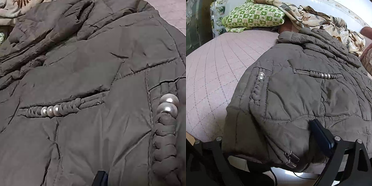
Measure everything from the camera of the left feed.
The spot at column 125, row 52: less than 300 mm from camera? Answer yes or no. Answer: yes
The spot at column 156, row 113: less than 77 mm from camera? Answer yes or no. Answer: no
The spot at column 154, row 55: less than 200 mm from camera? Answer yes or no. Answer: yes
The spot at column 129, row 159: less than 61 mm from camera? Answer yes or no. Answer: no
The spot at column 54, row 43: less than 200 mm from camera? Answer yes or no. Answer: no
